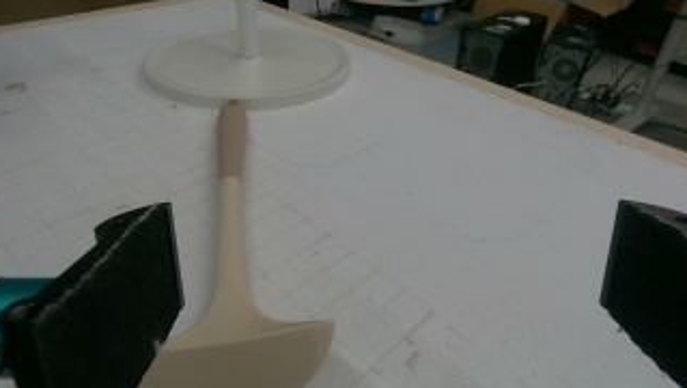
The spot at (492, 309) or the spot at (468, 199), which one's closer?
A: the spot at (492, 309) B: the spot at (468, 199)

A

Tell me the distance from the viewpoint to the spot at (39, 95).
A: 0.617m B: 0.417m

B

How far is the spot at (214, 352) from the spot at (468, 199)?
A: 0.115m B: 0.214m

B

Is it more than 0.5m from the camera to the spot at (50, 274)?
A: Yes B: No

B

